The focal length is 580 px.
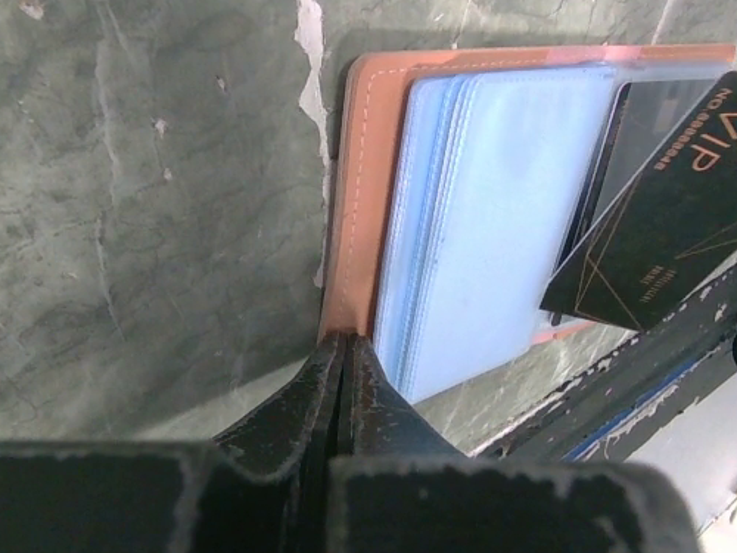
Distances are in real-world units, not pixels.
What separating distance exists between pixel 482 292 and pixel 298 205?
6.3 cm

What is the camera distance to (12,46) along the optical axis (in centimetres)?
8.4

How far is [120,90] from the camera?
96 millimetres

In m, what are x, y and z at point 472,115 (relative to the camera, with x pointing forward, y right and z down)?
(0.126, 0.023, -0.035)

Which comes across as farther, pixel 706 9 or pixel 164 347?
pixel 706 9

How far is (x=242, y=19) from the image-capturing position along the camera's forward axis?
0.102m

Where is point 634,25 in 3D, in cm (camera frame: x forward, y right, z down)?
(16.4, 7.7, -7.2)

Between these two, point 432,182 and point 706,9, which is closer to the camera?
point 432,182

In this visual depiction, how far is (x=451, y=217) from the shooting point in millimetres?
139

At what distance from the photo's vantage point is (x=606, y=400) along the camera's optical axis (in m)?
0.292

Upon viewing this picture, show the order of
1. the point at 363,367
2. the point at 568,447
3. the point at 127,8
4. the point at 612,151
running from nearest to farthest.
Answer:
the point at 127,8
the point at 363,367
the point at 612,151
the point at 568,447

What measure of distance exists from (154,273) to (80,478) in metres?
0.086

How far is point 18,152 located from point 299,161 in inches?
2.04

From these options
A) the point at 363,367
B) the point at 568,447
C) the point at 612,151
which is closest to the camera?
the point at 363,367

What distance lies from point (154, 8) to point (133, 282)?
0.050 m

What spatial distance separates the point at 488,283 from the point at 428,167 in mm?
49

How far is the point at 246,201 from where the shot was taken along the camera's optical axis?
0.120 meters

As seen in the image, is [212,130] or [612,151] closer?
[212,130]

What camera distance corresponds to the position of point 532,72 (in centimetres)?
13.3

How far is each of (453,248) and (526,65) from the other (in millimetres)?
48

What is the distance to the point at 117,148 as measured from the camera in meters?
0.100

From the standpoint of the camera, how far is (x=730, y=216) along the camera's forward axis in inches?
6.70

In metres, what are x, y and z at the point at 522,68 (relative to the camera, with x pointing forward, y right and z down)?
(0.138, 0.037, -0.050)
